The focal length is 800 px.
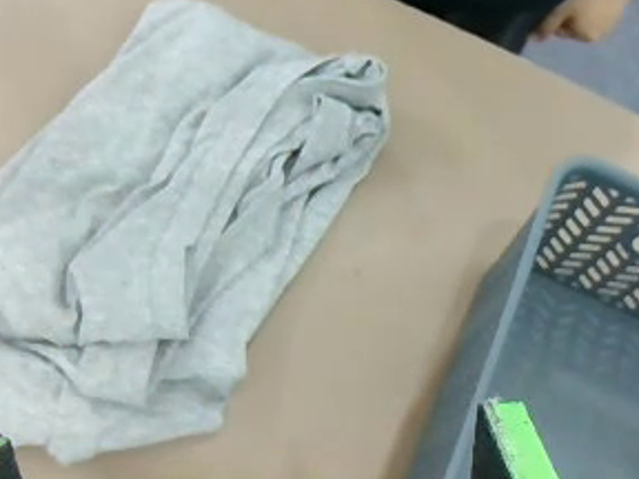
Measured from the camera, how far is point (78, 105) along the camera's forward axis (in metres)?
0.475

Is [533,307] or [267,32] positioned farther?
[267,32]

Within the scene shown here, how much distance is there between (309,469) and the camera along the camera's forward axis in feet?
1.447

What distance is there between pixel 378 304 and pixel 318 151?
0.321ft

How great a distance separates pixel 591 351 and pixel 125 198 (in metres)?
0.299

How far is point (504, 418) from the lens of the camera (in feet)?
0.391

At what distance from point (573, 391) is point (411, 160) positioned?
0.180 meters

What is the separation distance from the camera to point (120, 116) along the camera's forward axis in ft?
1.559

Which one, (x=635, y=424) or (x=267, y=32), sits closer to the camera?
(x=635, y=424)

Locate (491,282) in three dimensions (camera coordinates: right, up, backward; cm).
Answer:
(9.5, -2.4, -44.3)

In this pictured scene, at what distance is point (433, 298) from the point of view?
0.489m

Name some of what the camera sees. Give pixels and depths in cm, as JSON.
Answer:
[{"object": "grey garment", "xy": [145, 231], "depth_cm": 43.7}]

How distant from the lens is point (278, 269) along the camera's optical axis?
46.1 centimetres

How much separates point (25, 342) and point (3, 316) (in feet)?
0.060

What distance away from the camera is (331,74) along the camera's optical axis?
1.549ft

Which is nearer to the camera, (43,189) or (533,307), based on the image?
(43,189)

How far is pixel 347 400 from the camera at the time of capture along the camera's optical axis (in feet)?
1.503

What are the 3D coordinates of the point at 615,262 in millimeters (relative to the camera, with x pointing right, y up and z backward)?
(174, -14, -455)
